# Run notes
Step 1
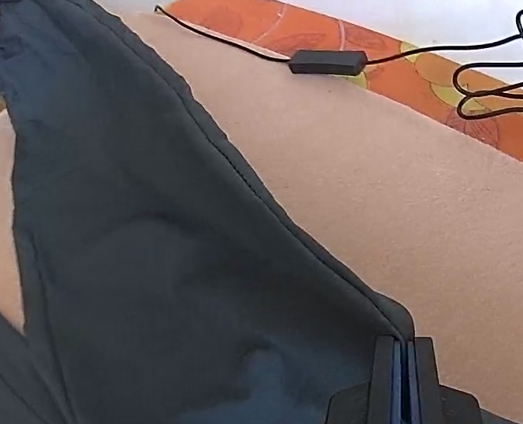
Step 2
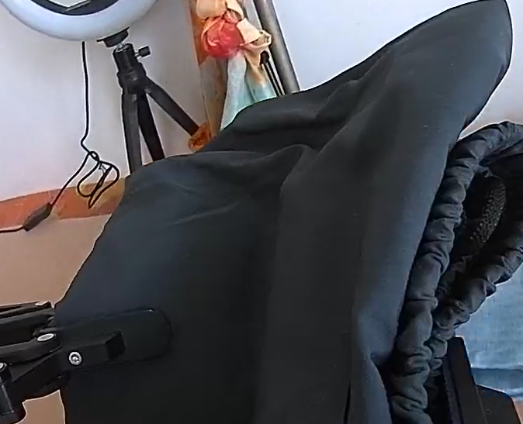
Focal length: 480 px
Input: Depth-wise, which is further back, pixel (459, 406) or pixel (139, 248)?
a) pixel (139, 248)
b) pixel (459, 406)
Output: a
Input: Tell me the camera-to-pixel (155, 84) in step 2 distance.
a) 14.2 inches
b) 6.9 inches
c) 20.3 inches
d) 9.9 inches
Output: c
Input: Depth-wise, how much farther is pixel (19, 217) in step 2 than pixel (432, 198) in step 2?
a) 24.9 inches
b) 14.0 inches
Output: a
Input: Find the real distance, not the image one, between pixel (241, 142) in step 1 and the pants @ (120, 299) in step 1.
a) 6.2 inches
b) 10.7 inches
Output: a
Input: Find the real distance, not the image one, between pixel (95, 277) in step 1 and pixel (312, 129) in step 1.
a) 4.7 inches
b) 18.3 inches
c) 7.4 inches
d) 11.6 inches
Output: c
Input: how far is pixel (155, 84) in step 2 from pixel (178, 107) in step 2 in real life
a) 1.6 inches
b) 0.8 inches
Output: a
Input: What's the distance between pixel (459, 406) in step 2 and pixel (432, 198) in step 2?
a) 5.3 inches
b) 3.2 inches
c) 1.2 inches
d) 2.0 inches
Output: d
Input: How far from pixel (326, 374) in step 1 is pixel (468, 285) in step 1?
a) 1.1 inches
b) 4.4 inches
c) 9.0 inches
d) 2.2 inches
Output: b
